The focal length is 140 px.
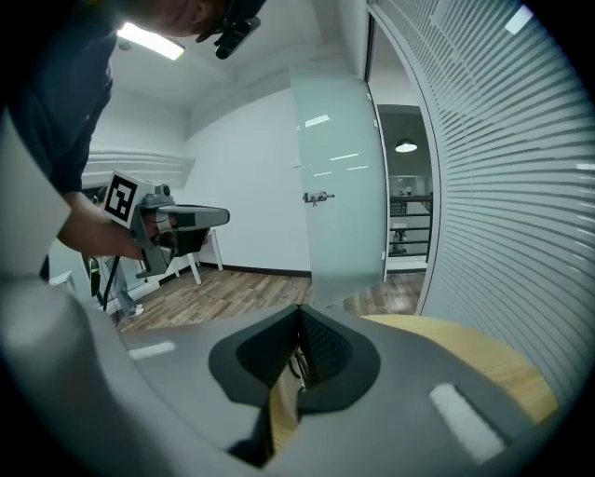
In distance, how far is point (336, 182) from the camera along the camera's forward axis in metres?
1.066

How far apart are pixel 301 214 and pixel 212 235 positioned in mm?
1608

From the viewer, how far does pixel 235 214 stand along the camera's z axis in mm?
2026

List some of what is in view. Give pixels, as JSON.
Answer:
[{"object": "table", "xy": [466, 358]}, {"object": "frosted glass door", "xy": [340, 186]}]

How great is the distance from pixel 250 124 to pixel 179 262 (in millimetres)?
2692

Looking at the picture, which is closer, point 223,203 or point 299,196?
point 299,196

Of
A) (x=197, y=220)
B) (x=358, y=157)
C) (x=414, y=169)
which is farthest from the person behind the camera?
(x=414, y=169)

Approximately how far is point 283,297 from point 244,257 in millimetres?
1023

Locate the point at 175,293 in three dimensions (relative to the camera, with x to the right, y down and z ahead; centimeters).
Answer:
(-177.3, 81.2, 160.3)

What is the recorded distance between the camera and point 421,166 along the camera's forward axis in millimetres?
1316

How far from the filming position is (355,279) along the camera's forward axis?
4.472 ft

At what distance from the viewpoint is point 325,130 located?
3.129ft

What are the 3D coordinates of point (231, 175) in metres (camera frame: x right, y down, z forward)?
(-0.981, -0.928, 1.873)

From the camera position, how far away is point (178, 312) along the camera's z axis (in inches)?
48.73

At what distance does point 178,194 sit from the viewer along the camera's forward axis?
2.223 meters

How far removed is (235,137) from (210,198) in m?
1.060

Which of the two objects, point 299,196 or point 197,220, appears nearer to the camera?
point 197,220

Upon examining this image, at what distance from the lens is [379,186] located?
4.111 ft
